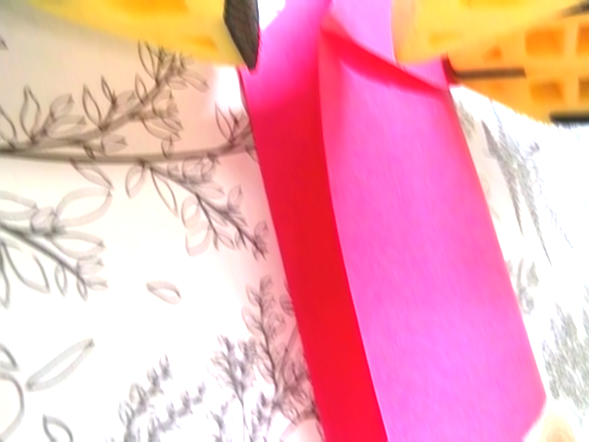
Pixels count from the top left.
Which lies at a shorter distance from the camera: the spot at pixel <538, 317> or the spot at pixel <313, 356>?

the spot at pixel <313, 356>

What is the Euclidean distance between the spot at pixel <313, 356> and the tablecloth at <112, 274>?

1.6 in

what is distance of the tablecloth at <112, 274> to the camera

2.9 in

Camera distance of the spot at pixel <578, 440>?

6.7 in

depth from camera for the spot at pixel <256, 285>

3.6 in

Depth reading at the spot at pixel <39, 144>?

2.8 in

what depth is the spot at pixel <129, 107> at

3.3 in

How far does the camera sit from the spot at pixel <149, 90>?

3.4 in

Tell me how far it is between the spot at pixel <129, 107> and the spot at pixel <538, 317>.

6.3 in

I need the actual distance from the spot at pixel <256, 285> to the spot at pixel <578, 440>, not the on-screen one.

6.1 in

